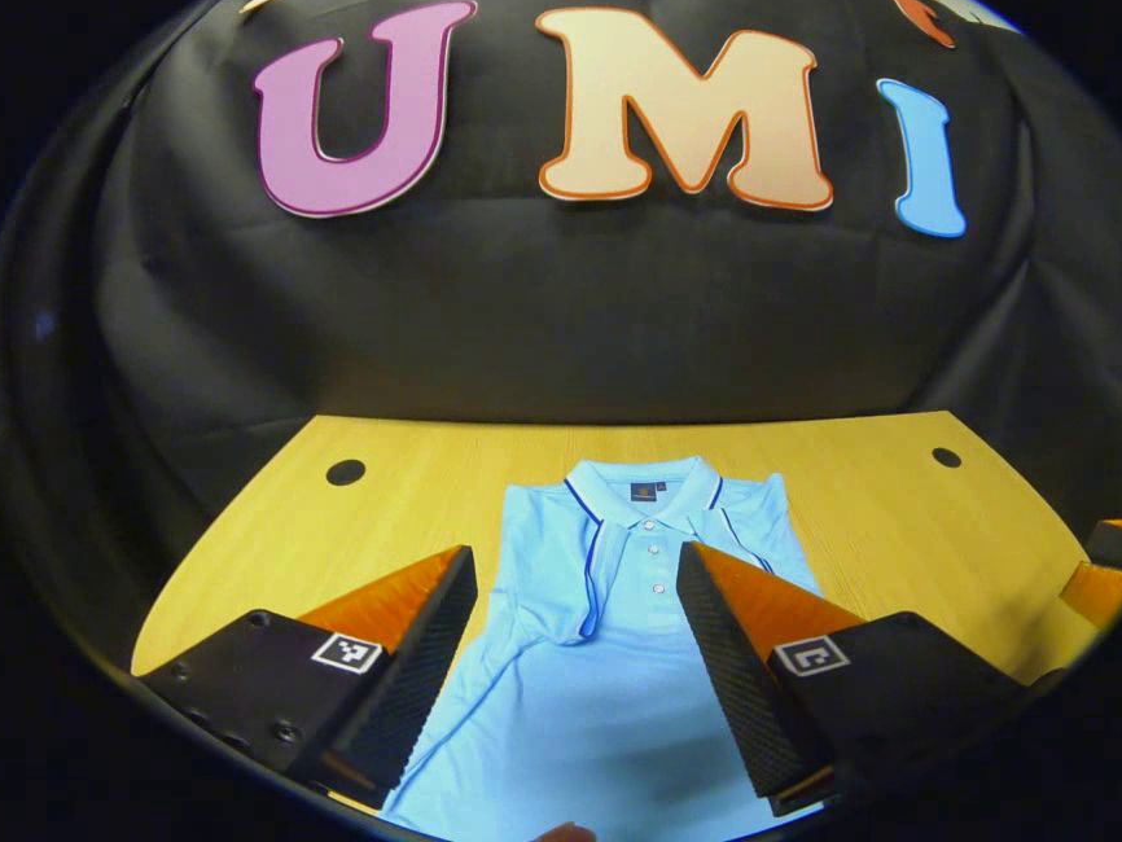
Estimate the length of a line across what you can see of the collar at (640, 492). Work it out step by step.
Actual size ≈ 15.1 cm
Endpoints: (576, 496), (721, 489)
Size in the image = √((721 - 576)² + (496 - 489)²) = 145 px
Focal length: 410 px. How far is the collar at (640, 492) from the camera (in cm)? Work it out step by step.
Distance = focal length × actual size / size in the image = 410 × 15.1 / 145 = 42.7 cm
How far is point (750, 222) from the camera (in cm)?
38.6
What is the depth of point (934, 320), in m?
0.438
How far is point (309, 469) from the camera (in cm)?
43.5
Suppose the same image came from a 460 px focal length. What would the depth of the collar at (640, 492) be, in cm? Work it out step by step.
Distance = focal length × actual size / size in the image = 460 × 15.1 / 145 = 47.9 cm
